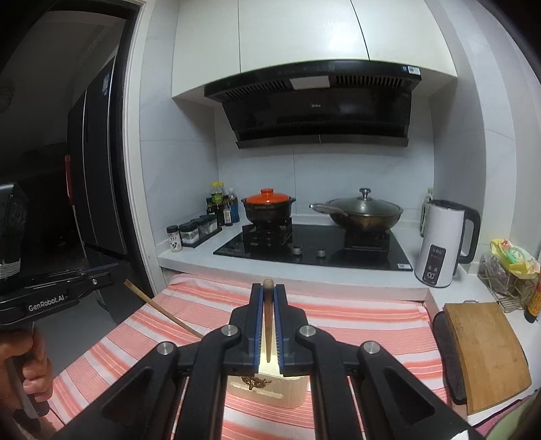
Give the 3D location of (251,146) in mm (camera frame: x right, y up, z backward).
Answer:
(-84, 473, -1046)

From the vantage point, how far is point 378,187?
0.951m

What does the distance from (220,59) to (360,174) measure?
87.4 cm

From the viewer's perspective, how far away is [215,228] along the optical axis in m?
1.077

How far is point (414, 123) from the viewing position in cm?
75.8

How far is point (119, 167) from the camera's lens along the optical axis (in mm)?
645

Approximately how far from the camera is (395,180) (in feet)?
2.962

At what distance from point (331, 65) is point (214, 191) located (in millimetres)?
933

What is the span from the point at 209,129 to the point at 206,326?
106.2 centimetres

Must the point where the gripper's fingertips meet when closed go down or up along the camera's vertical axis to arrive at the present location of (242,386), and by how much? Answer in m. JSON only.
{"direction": "down", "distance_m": 0.223}

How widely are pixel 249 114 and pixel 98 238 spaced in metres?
1.116

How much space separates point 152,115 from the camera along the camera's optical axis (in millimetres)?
695

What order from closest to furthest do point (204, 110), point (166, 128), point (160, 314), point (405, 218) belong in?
point (160, 314) → point (166, 128) → point (405, 218) → point (204, 110)

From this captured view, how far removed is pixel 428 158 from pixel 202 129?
1254 mm

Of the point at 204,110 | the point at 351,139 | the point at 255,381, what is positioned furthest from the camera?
the point at 204,110

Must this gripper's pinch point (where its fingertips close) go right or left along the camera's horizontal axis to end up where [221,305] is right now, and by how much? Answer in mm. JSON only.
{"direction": "left", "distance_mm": 136}

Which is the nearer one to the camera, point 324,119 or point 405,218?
point 324,119

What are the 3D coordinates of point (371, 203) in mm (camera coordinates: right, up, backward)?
(395, 115, -712)

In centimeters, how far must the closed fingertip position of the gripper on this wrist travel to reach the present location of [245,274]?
54.9

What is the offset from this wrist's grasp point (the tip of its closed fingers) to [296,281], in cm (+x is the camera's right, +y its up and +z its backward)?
(8.8, -10.3, -47.7)

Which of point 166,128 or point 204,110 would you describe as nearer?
point 166,128

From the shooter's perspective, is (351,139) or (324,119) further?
(351,139)

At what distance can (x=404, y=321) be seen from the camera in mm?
431

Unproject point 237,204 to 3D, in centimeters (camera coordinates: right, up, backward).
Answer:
(-17.5, 17.8, -123.8)

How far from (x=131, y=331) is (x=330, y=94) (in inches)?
44.47

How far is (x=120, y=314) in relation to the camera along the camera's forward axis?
1196 mm

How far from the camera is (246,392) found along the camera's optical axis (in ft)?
0.950
